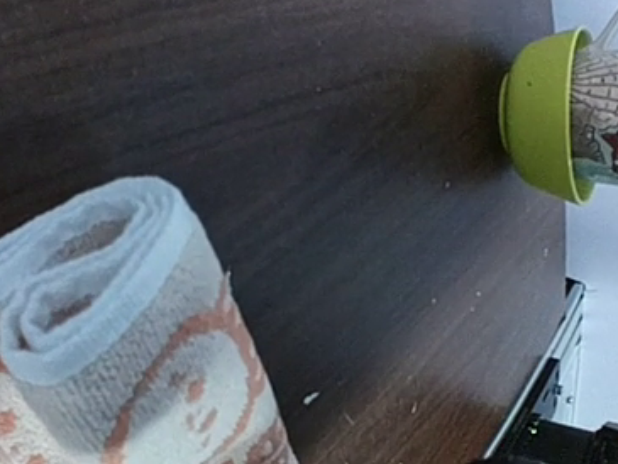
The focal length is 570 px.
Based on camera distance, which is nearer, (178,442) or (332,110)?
(178,442)

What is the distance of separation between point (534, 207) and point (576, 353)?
271 millimetres

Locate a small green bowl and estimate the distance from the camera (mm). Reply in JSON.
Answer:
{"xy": [539, 119], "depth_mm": 298}

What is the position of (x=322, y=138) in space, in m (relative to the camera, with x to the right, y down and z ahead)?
(0.005, -0.034, 0.205)

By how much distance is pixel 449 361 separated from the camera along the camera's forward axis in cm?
31.6

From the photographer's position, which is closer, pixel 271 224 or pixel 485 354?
pixel 271 224

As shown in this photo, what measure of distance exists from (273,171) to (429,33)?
0.127 meters

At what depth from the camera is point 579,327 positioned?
1.929ft

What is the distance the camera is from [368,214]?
23.3 centimetres

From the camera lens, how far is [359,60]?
21.7 centimetres

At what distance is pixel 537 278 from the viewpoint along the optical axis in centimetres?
43.6

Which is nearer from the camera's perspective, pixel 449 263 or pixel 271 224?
pixel 271 224

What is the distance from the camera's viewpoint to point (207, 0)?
0.515ft

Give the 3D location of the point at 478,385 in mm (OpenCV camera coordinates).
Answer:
(114, 102, 361)

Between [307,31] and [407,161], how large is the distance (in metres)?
0.085

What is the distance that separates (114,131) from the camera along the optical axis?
13.9cm

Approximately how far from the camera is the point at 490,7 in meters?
0.317

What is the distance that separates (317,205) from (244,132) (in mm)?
44
